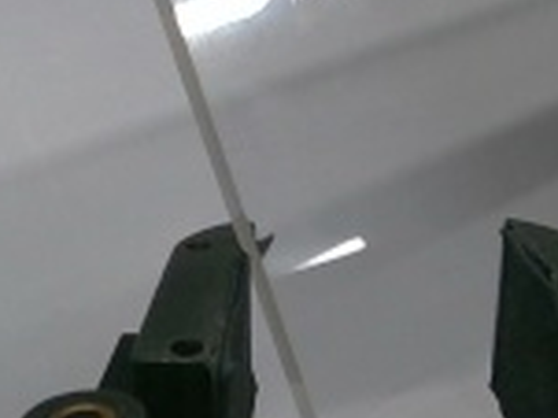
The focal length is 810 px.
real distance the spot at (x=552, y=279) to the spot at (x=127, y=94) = 165 millimetres
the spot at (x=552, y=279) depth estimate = 86 millimetres
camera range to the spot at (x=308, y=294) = 179 millimetres
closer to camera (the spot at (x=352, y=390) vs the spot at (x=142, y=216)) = The spot at (x=352, y=390)
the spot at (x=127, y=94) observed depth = 229 millimetres
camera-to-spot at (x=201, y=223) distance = 202 millimetres
